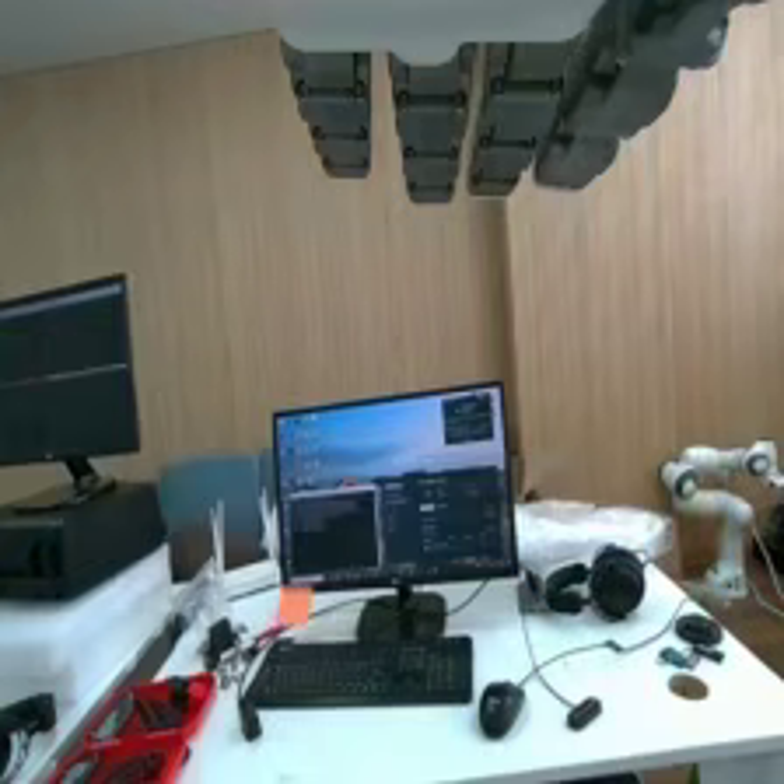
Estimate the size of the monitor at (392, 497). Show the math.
True size ≈ 52.3 cm
Edge pixels: (283, 508), (509, 487)
Apparent size = √((509 − 283)² + (508 − 487)²) = 227 px
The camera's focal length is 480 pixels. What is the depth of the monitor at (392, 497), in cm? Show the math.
Depth = focal length × true size / apparent size = 480 × 52.3 / 227 = 110.6 cm
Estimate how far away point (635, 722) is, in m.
0.759
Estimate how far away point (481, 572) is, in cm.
104.7
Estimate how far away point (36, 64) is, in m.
2.577
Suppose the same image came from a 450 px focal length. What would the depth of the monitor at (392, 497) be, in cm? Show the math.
Depth = focal length × true size / apparent size = 450 × 52.3 / 227 = 103.7 cm
